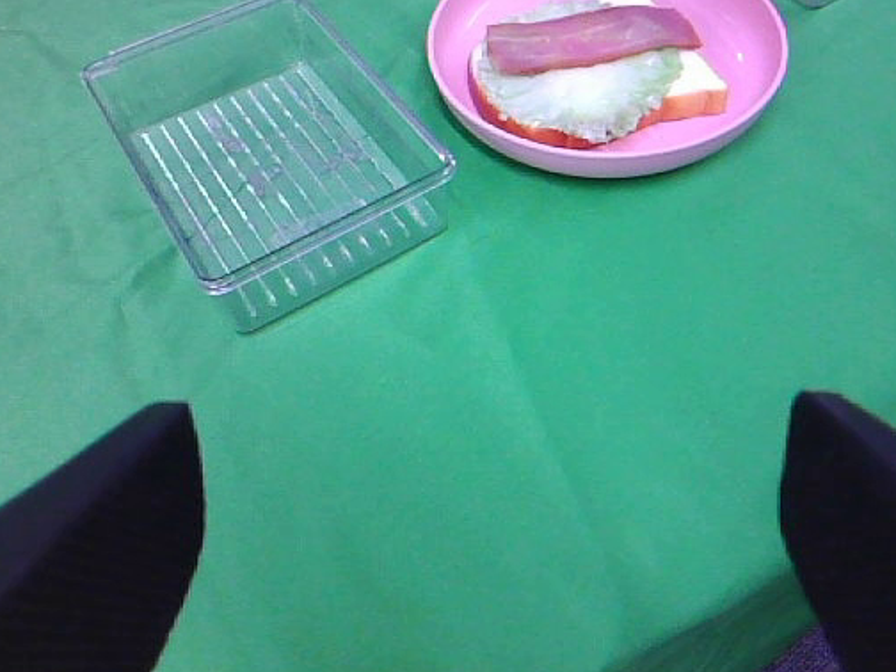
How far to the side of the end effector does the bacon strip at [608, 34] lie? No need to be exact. 3 in right
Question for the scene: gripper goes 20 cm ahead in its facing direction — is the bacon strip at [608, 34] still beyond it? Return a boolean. true
